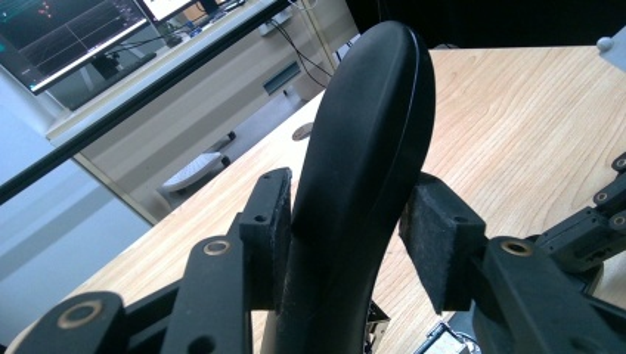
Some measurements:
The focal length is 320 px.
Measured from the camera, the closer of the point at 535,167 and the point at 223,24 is the point at 535,167.
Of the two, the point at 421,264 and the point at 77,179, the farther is the point at 77,179.
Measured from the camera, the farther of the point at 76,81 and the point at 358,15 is the point at 76,81.
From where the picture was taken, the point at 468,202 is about 0.9 ft away.
